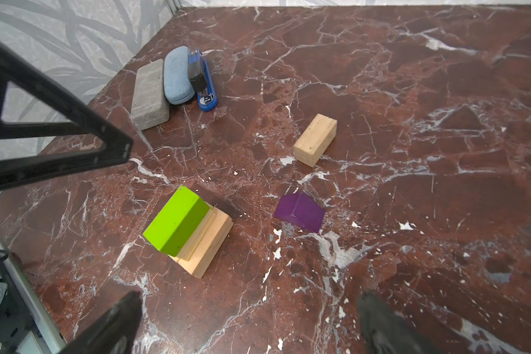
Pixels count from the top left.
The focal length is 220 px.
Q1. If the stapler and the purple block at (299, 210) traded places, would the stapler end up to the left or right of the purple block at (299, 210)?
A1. right

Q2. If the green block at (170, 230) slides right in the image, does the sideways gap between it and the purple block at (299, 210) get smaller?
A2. yes

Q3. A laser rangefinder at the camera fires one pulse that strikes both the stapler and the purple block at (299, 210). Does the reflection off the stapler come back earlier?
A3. no

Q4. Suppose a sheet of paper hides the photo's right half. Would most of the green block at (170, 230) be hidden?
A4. no

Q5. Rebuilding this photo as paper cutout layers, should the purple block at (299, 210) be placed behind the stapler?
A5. no

